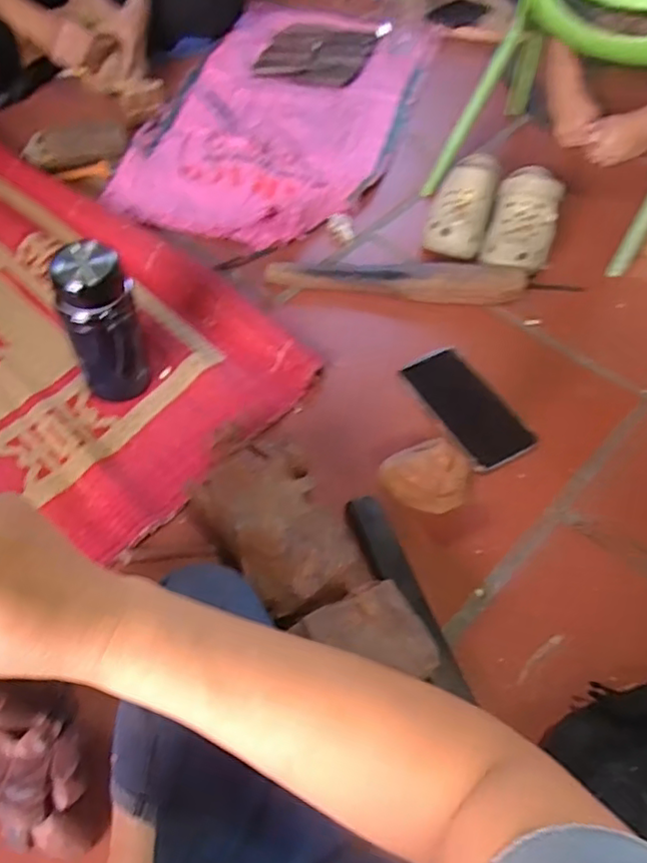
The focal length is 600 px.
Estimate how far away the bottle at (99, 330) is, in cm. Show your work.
Edge pixels: (81, 239), (118, 402)
True size ≈ 21.7 cm
Size in the image = √((118 - 81)² + (402 - 239)²) = 167 px
Distance from the camera = focal length · true size / size in the image = 600 · 21.7 / 167 = 78.0 cm
